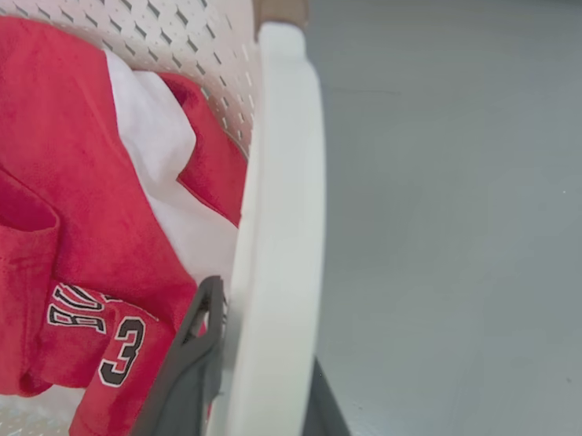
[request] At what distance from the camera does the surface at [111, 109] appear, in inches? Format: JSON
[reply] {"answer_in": 6.2}
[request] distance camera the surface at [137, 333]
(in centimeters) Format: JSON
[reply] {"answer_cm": 15.1}
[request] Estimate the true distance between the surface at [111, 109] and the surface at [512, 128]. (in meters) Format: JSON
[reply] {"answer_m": 0.213}
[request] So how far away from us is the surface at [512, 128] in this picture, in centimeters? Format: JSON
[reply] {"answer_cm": 23.1}
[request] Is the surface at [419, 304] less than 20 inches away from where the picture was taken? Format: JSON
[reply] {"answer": true}
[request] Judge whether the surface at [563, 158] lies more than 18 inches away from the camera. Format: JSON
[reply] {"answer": false}
